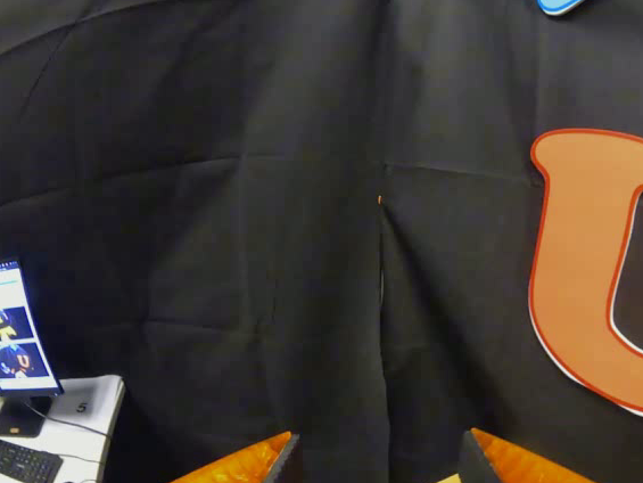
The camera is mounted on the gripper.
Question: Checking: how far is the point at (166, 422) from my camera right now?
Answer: 73.1 cm

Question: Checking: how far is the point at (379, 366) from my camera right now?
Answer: 63.6 cm

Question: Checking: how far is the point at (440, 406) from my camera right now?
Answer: 50.7 cm

